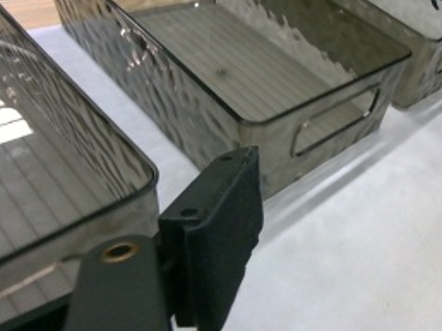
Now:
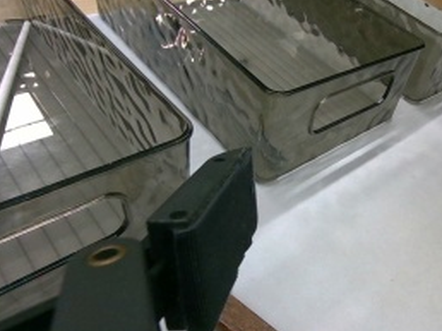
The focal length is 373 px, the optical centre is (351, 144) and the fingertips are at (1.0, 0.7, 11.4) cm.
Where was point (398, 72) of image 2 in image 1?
[384, 84]
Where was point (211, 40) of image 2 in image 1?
[179, 62]
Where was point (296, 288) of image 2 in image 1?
[283, 328]
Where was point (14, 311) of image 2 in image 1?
out of view
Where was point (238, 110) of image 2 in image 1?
[214, 136]
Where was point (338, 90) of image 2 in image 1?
[320, 110]
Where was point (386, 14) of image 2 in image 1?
[369, 19]
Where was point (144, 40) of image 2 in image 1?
[111, 56]
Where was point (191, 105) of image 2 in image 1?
[164, 127]
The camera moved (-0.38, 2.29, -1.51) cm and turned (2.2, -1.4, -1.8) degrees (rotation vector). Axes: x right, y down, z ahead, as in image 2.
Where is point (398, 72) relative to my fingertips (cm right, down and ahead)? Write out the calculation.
Same point in image 1: (384, 84)
Lens distortion: small
Without the rotation = (384, 84) rotated by (-2.2, 1.4, 1.8) degrees = (395, 100)
Disparity in y = 100 − 72 = 28 px
Pixels from centre = 100 − 144 = -44 px
Depth = (focal length × move down − pixels from centre × move ahead) ÷ disparity = (373 × 2.29 − (-44) × (-1.51)) ÷ 28 = (854.17 − 66.44) ÷ 28 = 787.73 ÷ 28 = 28.1 cm
Right of the camera = (x − centre x) × depth ÷ focal length = (398 − 351) × 28.1 ÷ 373 = 3.5 cm
Down from the camera = (y − centre y) × depth ÷ focal length = (72 − 144) × 28.1 ÷ 373 = -5.4 cm
Offset = (right, down, depth) − fingertips = (3.5, -5.4, 28.1) − (1.0, 0.7, 11.4) = (2.5, -6.1, 16.7) cm
Between the fingers? no
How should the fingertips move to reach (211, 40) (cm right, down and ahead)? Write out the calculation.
Same point in image 1: (179, 62)
Lens distortion: small
Without the rotation = (179, 62) rotated by (-2.2, 1.4, 1.8) degrees = (194, 73)
Disparity in y = 73 − 40 = 33 px
Pixels from centre = 73 − 144 = -71 px
Depth = (focal length × move down − pixels from centre × move ahead) ÷ disparity = (373 × 2.29 − (-71) × (-1.51)) ÷ 33 = (854.17 − 107.21) ÷ 33 = 746.96 ÷ 33 = 22.6 cm
Right of the camera = (x − centre x) × depth ÷ focal length = (211 − 351) × 22.6 ÷ 373 = -8.5 cm
Down from the camera = (y − centre y) × depth ÷ focal length = (40 − 144) × 22.6 ÷ 373 = -6.3 cm
Offset = (right, down, depth) − fingertips = (-8.5, -6.3, 22.6) − (1.0, 0.7, 11.4) = (-9.5, -7.0, 11.2) cm
Between the fingers? no
